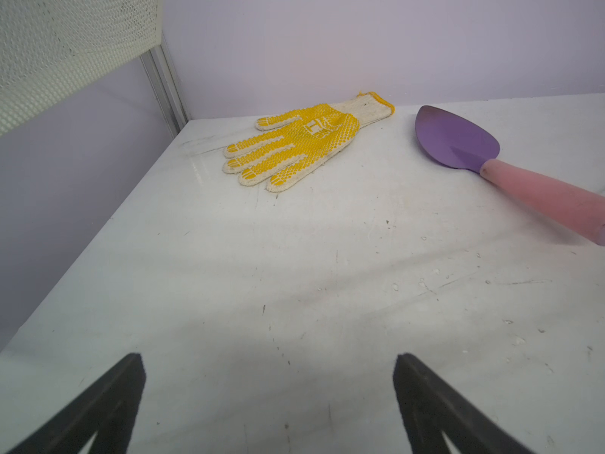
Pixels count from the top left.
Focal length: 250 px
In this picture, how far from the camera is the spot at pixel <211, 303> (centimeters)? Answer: 19.5
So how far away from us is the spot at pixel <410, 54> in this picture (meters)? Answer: 0.368
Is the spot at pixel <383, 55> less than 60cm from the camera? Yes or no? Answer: Yes
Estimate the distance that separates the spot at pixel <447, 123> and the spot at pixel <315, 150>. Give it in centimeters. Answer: 15.4
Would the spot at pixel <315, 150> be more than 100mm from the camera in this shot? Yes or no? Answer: Yes
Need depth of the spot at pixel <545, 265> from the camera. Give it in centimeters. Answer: 19.9
